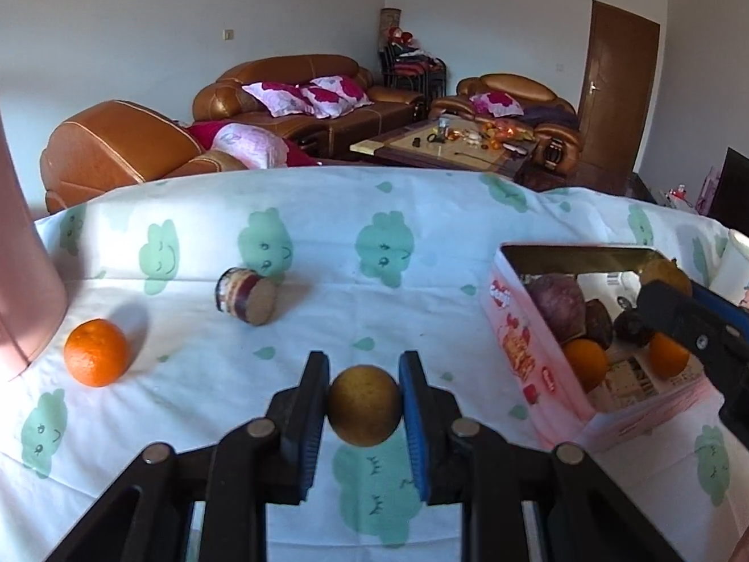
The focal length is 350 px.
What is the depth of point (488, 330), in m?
0.235
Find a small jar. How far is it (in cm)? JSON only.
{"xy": [247, 289], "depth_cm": 21.3}
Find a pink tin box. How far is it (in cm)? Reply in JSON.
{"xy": [521, 347], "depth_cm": 19.4}
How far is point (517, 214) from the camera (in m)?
0.268
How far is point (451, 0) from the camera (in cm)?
321.2
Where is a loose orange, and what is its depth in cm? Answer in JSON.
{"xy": [96, 352], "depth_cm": 15.9}
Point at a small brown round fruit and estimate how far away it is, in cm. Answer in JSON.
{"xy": [363, 404], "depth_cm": 9.9}
